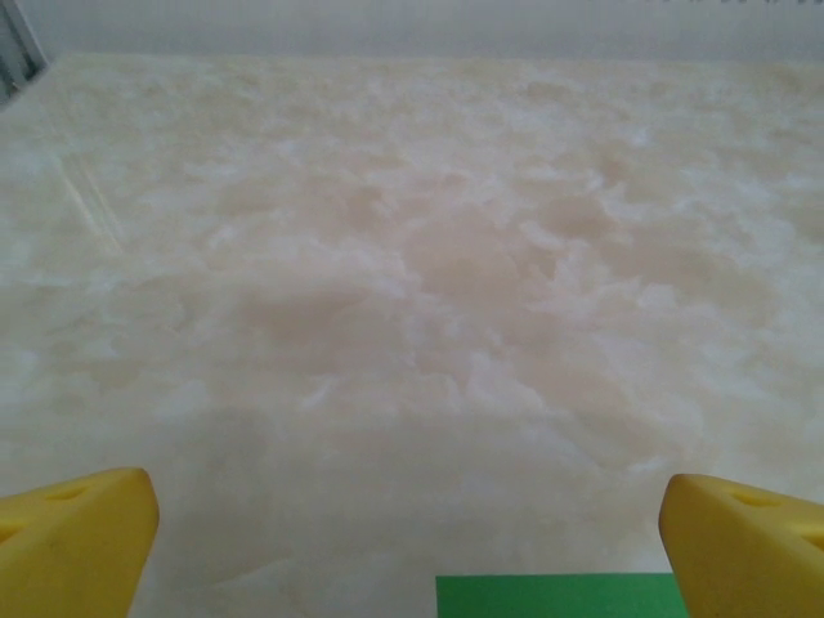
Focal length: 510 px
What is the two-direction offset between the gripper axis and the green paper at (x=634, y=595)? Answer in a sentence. Move the gripper 0.066 meters right and 0.065 meters down.
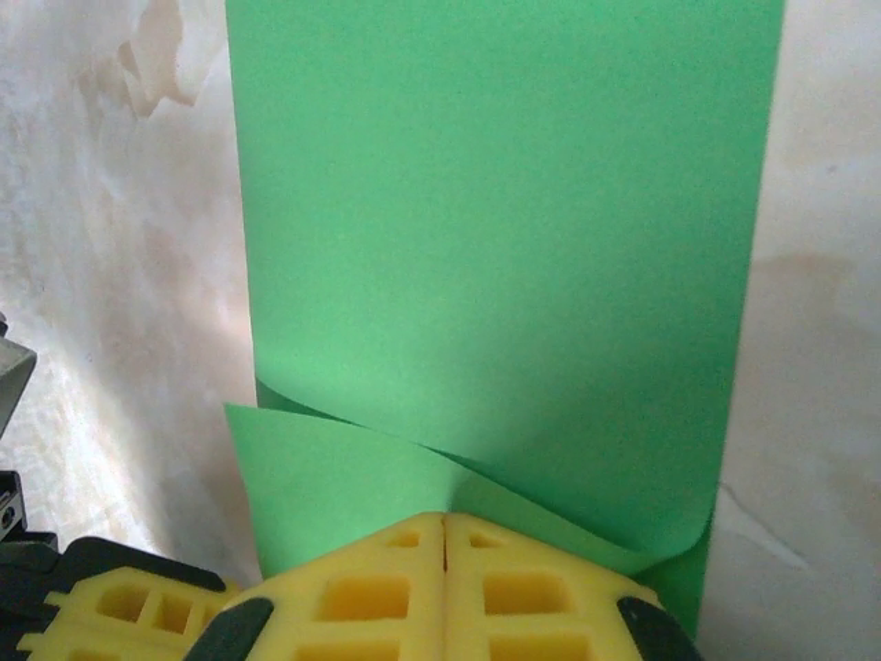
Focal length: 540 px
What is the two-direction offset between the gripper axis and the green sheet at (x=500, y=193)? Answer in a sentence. Move the gripper 0.008 meters right and 0.057 meters up.
